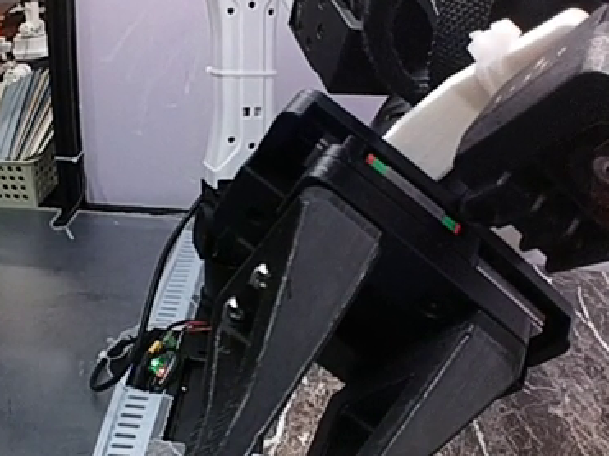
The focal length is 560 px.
The estimated depth of point (583, 71) from the camera is 69 millimetres.
A string stretched from point (452, 300) to point (562, 448) would measure 406 millimetres.
The distance between the camera and point (384, 442) comes out to 115 millimetres.
Comparing how far point (122, 307) and point (452, 300) are from the camera, the nearer is point (452, 300).
